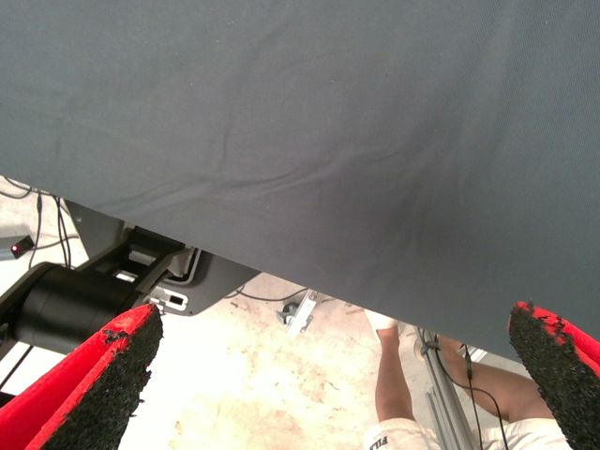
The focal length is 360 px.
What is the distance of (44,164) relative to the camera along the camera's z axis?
0.273 m

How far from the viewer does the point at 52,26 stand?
0.234 metres

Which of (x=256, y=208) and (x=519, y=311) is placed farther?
(x=256, y=208)

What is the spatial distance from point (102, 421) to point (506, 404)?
106.6 centimetres

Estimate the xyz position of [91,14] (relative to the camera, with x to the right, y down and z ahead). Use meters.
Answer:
(-0.139, -0.133, 0.231)

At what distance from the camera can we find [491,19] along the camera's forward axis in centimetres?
22.8

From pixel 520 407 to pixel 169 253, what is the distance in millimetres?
919

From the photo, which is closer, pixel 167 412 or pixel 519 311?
pixel 519 311

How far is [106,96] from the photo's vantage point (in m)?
0.251

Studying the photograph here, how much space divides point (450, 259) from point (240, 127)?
0.201m

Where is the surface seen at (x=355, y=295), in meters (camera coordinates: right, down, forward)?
(0.044, 0.067, 0.320)

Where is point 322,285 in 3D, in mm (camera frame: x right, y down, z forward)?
(15, 58, 316)

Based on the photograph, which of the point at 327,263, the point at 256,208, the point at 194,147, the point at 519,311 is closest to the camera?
the point at 519,311

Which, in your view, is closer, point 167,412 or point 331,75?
point 331,75

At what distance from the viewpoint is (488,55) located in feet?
0.777

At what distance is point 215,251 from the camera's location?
304mm

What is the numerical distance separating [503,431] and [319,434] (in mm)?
1056

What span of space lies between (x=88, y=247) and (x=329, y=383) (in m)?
1.111

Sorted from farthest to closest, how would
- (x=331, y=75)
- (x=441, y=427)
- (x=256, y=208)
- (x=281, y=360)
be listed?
(x=281, y=360) > (x=441, y=427) > (x=256, y=208) > (x=331, y=75)

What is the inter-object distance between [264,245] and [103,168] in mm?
138

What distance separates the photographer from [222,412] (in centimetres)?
159.1

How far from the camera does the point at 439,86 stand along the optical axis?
246mm

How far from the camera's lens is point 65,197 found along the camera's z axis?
0.285 meters
